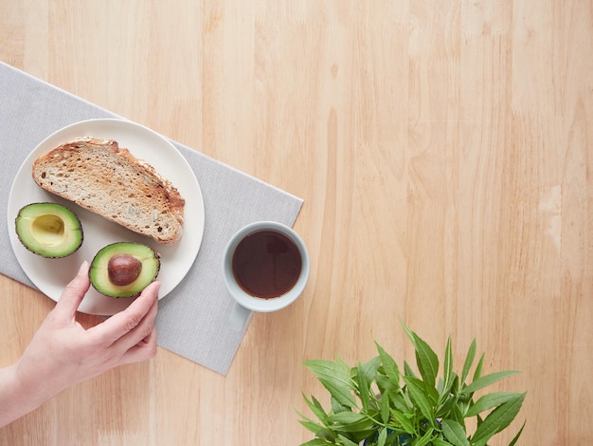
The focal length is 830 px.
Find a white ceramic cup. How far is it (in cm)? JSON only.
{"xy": [245, 295], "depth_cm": 85.7}
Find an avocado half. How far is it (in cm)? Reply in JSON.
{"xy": [124, 269], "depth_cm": 83.6}
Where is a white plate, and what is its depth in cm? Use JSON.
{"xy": [102, 226], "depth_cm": 89.2}
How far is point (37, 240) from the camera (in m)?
0.855
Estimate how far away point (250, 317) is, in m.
0.904
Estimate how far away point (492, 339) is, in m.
0.913
